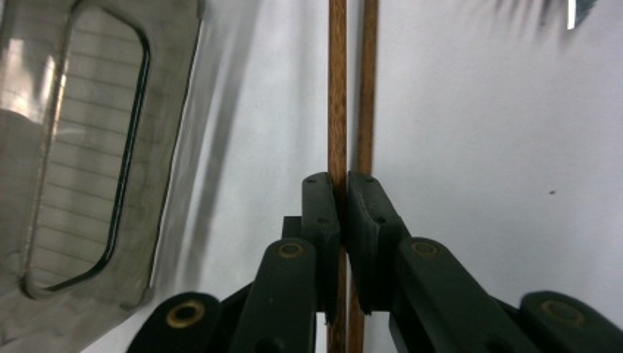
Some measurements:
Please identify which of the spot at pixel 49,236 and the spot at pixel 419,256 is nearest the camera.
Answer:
The spot at pixel 419,256
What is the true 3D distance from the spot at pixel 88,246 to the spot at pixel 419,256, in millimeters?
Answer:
105 mm
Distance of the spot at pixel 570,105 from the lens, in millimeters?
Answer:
121 mm
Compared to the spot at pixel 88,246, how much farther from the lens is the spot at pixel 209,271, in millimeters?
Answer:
39 mm
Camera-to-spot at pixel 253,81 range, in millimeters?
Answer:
138 mm
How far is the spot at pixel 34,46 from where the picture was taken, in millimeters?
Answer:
73 mm
